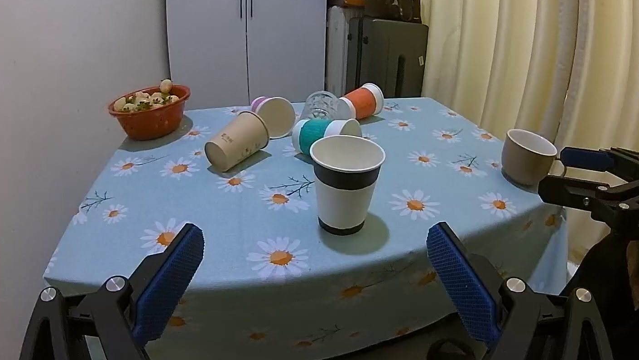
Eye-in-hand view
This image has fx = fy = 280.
the kraft paper cup at pixel column 243, row 136 major axis length (metres): 0.102
lens-to-kraft paper cup at pixel column 243, row 136 distance (metres): 0.403
farther from lens, the black-banded paper cup at pixel column 344, row 204 or the red bowl at pixel column 151, row 124: red bowl
